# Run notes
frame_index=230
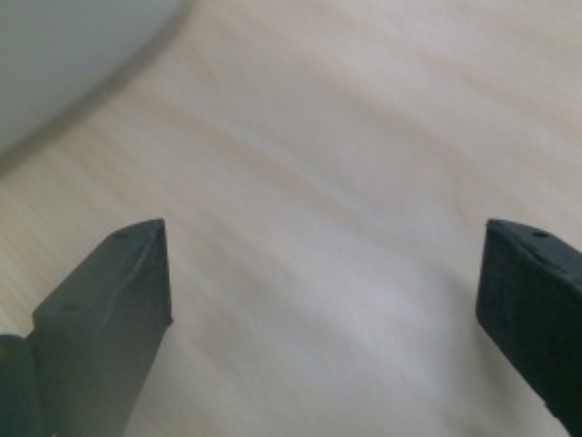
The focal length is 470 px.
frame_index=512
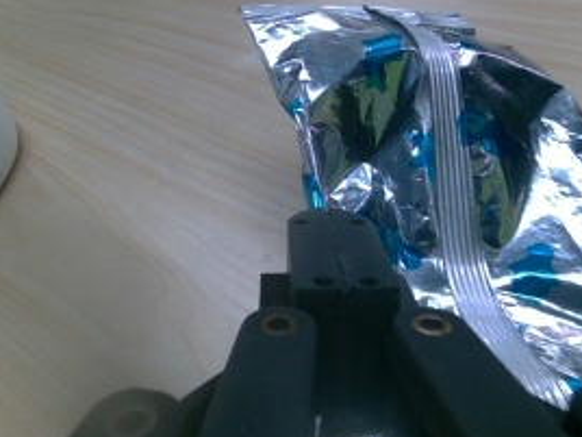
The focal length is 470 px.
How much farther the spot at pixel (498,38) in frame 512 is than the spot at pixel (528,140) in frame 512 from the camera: 0.080 m.
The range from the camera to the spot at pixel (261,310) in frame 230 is 0.123 m.
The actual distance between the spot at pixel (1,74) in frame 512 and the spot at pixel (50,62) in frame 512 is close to 0.031 m.
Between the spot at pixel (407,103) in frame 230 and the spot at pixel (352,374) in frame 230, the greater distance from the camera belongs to the spot at pixel (407,103) in frame 230.
